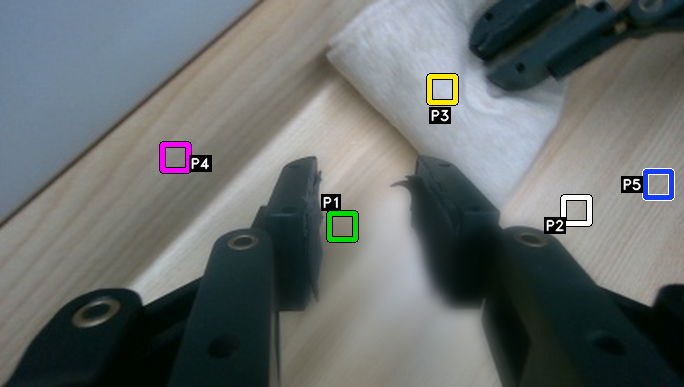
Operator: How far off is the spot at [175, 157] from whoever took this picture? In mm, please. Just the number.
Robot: 130
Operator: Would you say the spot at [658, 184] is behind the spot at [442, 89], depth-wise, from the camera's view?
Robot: Yes
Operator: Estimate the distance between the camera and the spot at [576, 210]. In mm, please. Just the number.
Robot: 151
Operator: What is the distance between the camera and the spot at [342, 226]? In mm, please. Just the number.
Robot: 134
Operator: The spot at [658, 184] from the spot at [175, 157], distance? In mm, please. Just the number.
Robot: 211
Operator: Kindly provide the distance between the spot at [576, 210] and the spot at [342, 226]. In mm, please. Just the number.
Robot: 103
